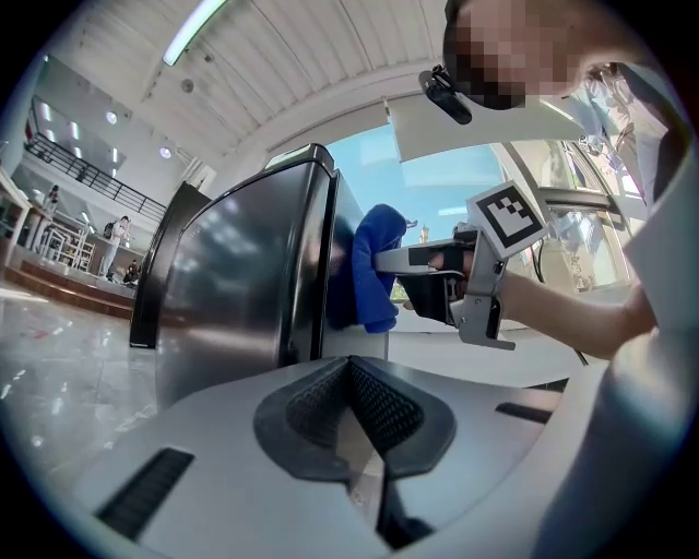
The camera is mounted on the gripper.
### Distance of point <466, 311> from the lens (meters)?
0.139 m

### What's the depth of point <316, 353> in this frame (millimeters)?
121 mm

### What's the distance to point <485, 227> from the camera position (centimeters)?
11.8 cm

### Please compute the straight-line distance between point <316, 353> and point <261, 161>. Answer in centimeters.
280.0 cm

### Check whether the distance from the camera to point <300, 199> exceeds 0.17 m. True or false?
false

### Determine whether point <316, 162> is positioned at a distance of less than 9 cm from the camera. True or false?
false

